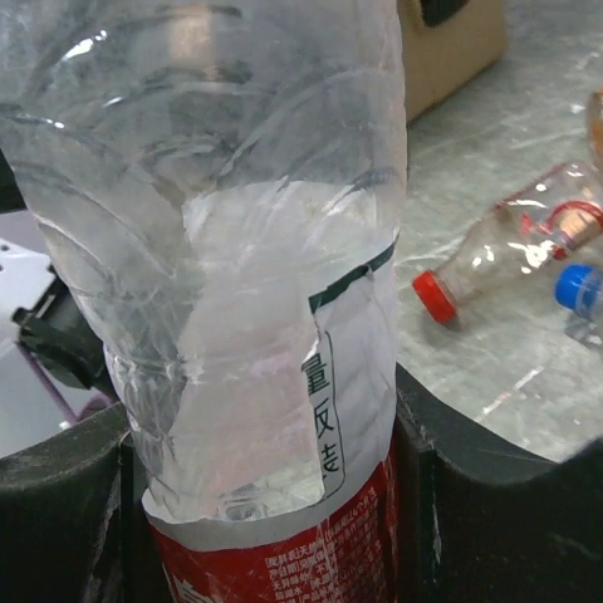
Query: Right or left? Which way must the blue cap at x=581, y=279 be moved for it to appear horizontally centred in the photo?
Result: left
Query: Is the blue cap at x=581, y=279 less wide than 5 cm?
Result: Yes.
